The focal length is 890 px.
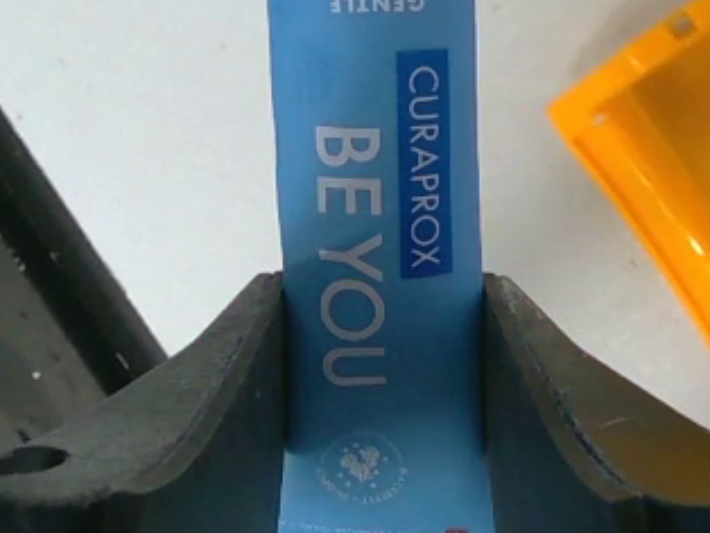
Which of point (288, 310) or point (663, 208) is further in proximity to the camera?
point (663, 208)

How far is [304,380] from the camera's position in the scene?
0.423ft

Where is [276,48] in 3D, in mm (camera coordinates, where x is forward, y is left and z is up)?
(124, 11, 31)

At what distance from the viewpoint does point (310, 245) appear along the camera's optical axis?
0.13 metres

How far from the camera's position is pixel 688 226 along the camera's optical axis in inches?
11.52

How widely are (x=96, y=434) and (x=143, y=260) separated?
352 mm

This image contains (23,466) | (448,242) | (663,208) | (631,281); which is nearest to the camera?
(23,466)

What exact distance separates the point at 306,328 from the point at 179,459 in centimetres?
5.4

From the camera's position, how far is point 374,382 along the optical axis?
12.7cm

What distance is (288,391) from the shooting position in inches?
5.11

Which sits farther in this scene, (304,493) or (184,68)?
(184,68)

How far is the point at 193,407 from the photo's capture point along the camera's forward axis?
90 mm

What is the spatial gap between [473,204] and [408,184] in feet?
0.04

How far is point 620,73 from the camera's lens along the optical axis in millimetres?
260

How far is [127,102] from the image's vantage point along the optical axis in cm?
40.4

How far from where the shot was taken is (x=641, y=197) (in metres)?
0.30

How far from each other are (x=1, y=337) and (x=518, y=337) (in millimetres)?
408

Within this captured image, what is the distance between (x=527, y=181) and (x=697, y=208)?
0.07m

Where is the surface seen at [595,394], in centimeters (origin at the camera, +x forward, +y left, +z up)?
(9.2, -2.5, -1.3)

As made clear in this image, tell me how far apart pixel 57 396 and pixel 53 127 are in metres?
0.14

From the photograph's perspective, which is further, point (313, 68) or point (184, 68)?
point (184, 68)

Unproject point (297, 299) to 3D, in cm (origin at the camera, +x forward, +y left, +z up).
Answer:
(12.9, 0.8, -0.5)

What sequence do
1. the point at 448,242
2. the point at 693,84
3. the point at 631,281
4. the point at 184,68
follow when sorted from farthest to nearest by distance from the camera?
the point at 184,68, the point at 631,281, the point at 693,84, the point at 448,242
